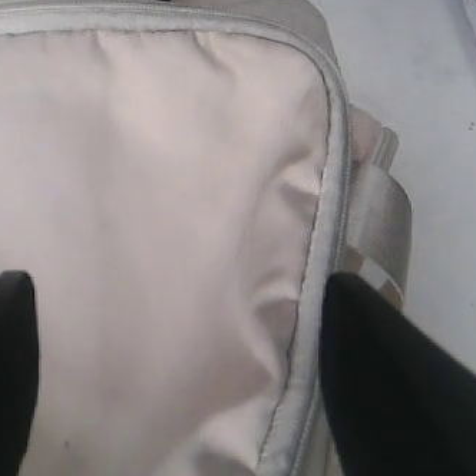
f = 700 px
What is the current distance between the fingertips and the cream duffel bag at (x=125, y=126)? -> 14.0 cm.
